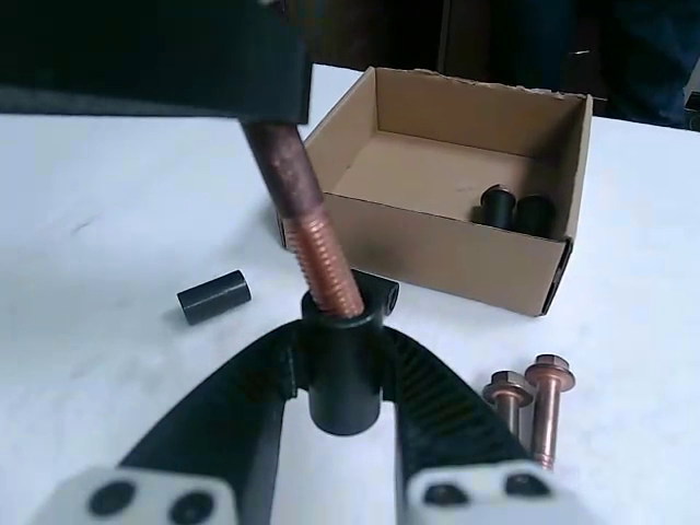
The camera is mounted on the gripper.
As the crow flies, the spot at pixel column 284, row 394 to the sleeve located at column 341, row 383 is 0.6 inches.
For the spot at pixel column 350, row 71 versus the sleeve located at column 341, row 383, the deeper object is the spot at pixel column 350, row 71.
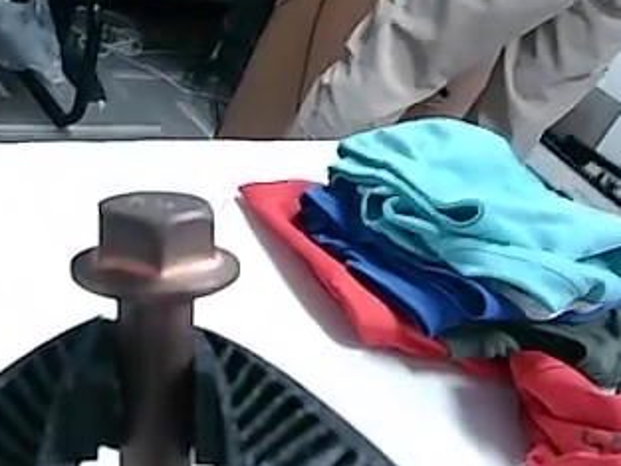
As the crow flies, the spot at pixel column 606, row 225 to the copper bolt located at column 155, row 320 is 20.1 inches.
For the spot at pixel column 469, row 187 versus the copper bolt located at column 155, row 320, the deeper object is the spot at pixel column 469, row 187.
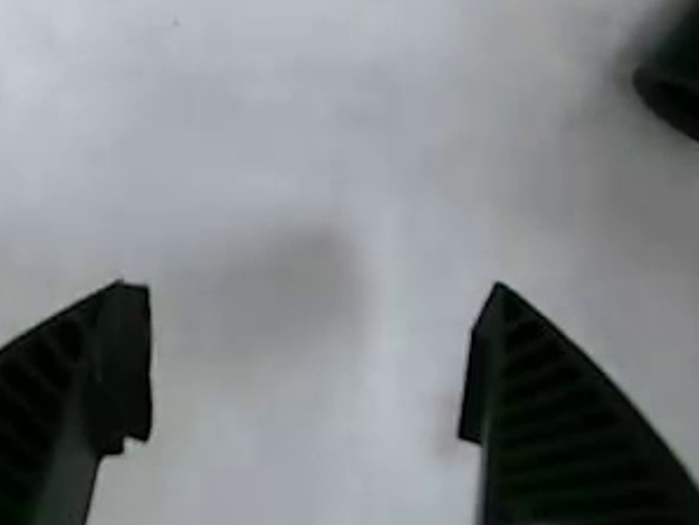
As the crow flies, the spot at pixel column 601, row 427 to the spot at pixel column 465, row 55 is 2.6 inches.
For the spot at pixel column 601, row 427 versus the spot at pixel column 465, row 55, the deeper object is the spot at pixel column 465, row 55.
